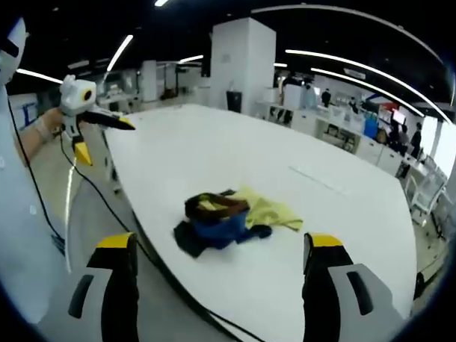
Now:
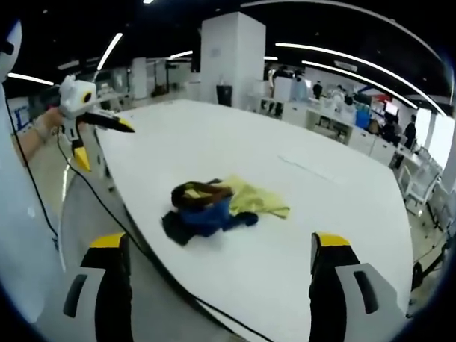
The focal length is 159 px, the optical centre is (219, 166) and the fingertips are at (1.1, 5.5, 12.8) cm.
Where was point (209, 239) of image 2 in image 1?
[222, 252]
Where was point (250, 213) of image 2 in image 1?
[264, 226]
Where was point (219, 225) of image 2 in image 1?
[233, 238]
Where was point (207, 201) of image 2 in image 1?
[223, 214]
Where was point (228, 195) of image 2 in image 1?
[245, 209]
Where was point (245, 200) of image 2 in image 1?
[259, 213]
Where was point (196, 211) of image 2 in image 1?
[212, 224]
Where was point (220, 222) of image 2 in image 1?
[235, 235]
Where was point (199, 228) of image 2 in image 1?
[213, 241]
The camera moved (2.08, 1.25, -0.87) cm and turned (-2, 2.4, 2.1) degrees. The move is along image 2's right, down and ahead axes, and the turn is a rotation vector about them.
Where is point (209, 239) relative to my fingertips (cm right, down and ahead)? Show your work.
In image 1: (222, 252)
Lens distortion: too large to triangulate
Estimated depth ~ 31.5 cm
Right of the camera ~ -2.1 cm
Down from the camera ~ 15.9 cm
From the fingertips = (right, down, depth) - fingertips = (-2.1, 15.9, 31.5) - (1.1, 5.5, 12.8) = (-3.2, 10.4, 18.7) cm
If I closed now, would that point be between the fingertips? no
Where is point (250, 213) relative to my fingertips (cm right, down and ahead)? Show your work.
In image 1: (264, 226)
Lens distortion: small
Without the rotation = (264, 226) rotated by (2, -2.4, -2.1) degrees = (258, 218)
Shift in x = 258 - 250 = 8 px, too small to triangulate
Estimated depth ~ 35.5 cm
Right of the camera ~ 7.4 cm
Down from the camera ~ 11.2 cm
From the fingertips = (right, down, depth) - fingertips = (7.4, 11.2, 35.5) - (1.1, 5.5, 12.8) = (6.3, 5.7, 22.7) cm
If I closed now, would that point be between the fingertips? no
